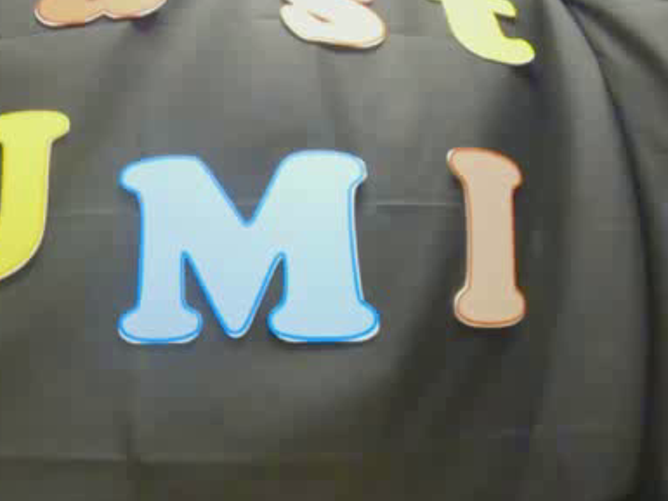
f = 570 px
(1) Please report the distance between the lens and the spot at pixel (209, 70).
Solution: About 94.8 cm.
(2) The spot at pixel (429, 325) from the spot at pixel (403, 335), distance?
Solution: About 4.9 cm, straight-line.
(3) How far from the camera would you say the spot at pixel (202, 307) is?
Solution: The depth is 82.3 cm.
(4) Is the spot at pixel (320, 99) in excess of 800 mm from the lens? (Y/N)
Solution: Y
